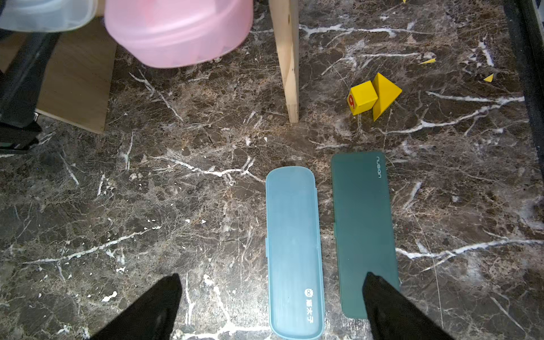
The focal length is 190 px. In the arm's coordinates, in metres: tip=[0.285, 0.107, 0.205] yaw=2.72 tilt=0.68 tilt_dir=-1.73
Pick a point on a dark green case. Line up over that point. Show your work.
Dark green case: pixel (363, 223)
Where the gripper would land: (297, 238)
Gap right in the picture ≈ 0.087 m
Gap up in the picture ≈ 0.020 m
Picture right, in the arm's axes = (cos(yaw), sin(yaw)) = (cos(2.72), sin(2.72)) = (-0.912, 0.409)
Picture up, in the arm's axes = (-sin(yaw), cos(yaw)) = (-0.409, -0.912)
Move = gap right × picture right + gap up × picture up = 0.087 × (-0.912, 0.409) + 0.020 × (-0.409, -0.912) = (-0.088, 0.017) m
New position = tip + move = (0.285, 0.107) + (-0.088, 0.017) = (0.197, 0.124) m
Length of the move = √((-0.088)² + 0.017²) = 0.090 m
Lined up already (within 0.02 m)? 0.090 ≥ 0.02, so no
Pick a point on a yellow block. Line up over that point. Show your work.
Yellow block: pixel (363, 97)
Where the gripper would land: (297, 238)
Gap right in the picture ≈ 0.098 m
Gap up in the picture ≈ 0.183 m
Picture right, in the arm's axes = (cos(yaw), sin(yaw)) = (cos(2.72), sin(2.72)) = (-0.912, 0.409)
Picture up, in the arm's axes = (-sin(yaw), cos(yaw)) = (-0.409, -0.912)
Move = gap right × picture right + gap up × picture up = 0.098 × (-0.912, 0.409) + 0.183 × (-0.409, -0.912) = (-0.164, -0.127) m
New position = tip + move = (0.285, 0.107) + (-0.164, -0.127) = (0.121, -0.020) m
Length of the move = √((-0.164)² + (-0.127)²) = 0.207 m
Lined up already (within 0.02 m)? 0.207 ≥ 0.02, so no
